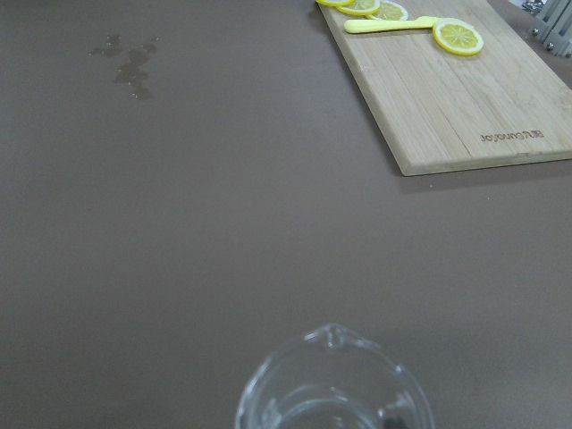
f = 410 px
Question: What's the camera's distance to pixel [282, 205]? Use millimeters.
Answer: 347 mm

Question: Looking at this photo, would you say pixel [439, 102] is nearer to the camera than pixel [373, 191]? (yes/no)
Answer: no

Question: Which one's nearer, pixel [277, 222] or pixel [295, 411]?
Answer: pixel [295, 411]

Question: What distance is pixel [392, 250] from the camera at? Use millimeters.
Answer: 330 mm

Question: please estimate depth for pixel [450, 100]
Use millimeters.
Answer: 428 mm

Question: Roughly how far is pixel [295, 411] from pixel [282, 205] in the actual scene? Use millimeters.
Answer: 163 mm

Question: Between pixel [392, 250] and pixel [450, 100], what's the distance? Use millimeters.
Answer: 196 mm

